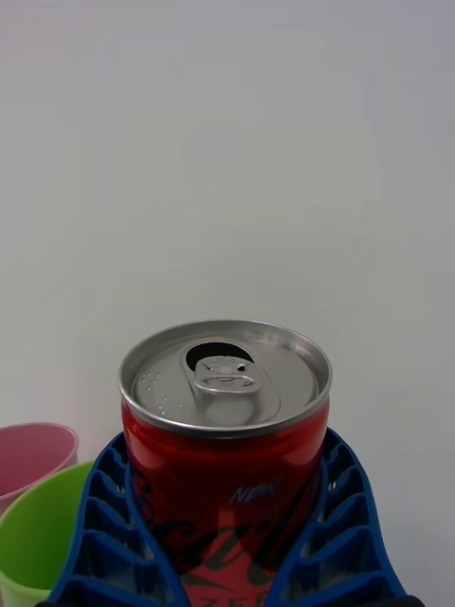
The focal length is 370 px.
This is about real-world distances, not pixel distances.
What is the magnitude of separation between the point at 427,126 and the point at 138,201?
1.073ft

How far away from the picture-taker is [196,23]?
16.10 inches

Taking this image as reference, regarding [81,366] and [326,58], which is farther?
[81,366]

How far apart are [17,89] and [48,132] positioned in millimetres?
78

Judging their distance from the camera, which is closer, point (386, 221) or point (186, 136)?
point (386, 221)

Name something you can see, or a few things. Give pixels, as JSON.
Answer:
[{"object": "can", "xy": [226, 446]}]

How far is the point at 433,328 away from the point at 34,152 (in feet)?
1.792

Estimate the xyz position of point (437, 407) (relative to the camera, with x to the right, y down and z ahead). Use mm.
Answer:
(208, 98, 359)

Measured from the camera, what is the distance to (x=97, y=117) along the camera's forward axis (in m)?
0.473

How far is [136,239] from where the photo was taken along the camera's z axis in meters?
0.480

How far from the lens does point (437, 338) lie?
1.172 feet

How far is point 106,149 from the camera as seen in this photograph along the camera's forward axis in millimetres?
477

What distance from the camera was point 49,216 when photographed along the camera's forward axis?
1.724 ft

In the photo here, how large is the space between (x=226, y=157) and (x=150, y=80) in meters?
0.137

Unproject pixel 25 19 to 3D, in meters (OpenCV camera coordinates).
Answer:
(-0.263, -0.380, 0.489)

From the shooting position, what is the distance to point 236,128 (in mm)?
409

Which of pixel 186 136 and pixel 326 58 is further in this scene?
pixel 186 136

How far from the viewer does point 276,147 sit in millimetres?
396
